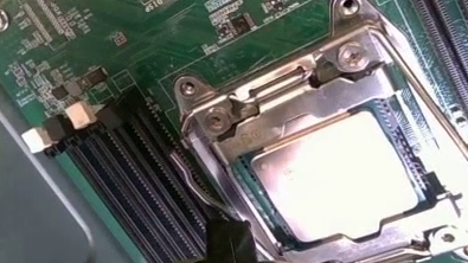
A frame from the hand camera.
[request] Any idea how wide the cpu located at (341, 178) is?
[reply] About 43 mm.
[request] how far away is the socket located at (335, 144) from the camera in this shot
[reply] About 143 mm.
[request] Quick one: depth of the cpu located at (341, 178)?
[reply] About 148 mm.
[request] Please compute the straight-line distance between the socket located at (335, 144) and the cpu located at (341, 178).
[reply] About 12 mm.
